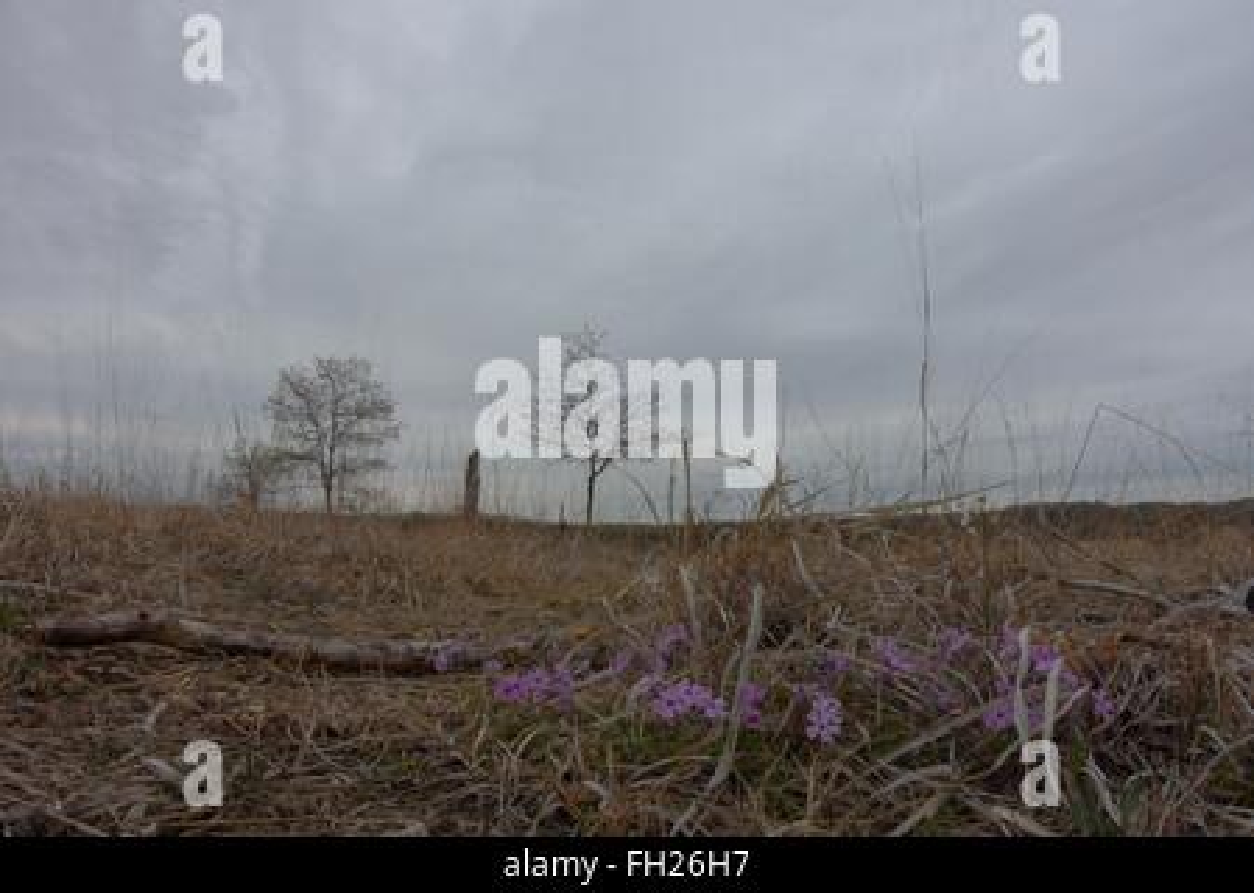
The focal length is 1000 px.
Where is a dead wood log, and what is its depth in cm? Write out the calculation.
Pixel: (272, 646)
Opposite edges: (37, 623), (529, 651)
Size in pixels = √((529 - 37)² + (651 - 623)²) = 493 px
Actual size ≈ 110.0 cm
Distance = focal length × actual size / size in pixels = 1000 × 110.0 / 493 = 223.1 cm
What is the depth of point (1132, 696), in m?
1.573
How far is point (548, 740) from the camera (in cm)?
161.3
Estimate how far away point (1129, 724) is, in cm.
153.5
